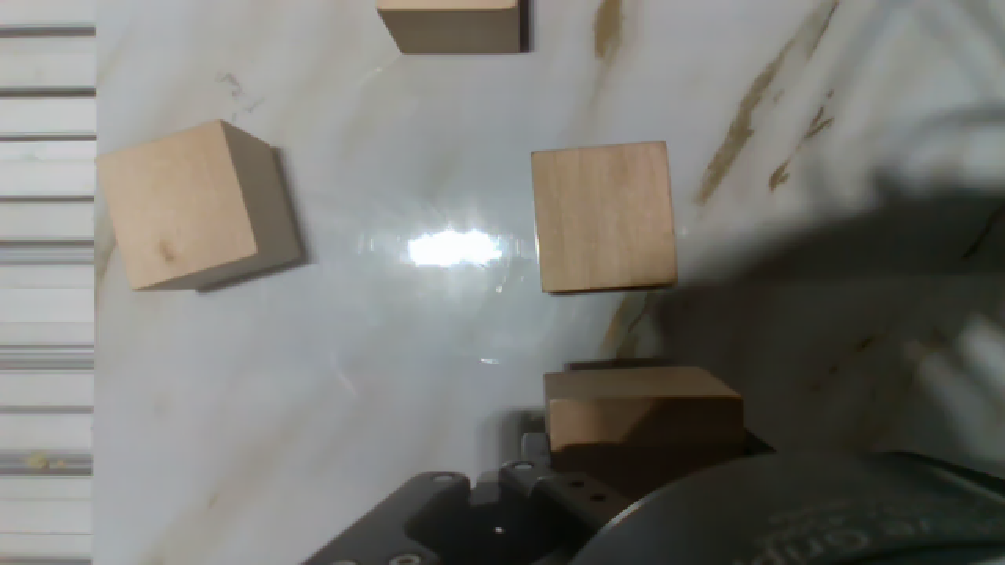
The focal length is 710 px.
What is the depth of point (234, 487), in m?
0.30
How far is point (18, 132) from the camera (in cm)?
30.6
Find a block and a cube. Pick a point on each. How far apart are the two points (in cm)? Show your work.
Block: pixel (200, 212), depth ≈ 25.1 cm
Cube: pixel (434, 25), depth ≈ 26.8 cm
Offset in the image plane ≈ 10.8 cm
Depth offset = 26.8 - 25.1 = 1.7 cm
Distance = √(offset in the image plane² + depth offset²) = √(10.8² + 1.7²) = 10.9 cm
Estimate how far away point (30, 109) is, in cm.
30.6
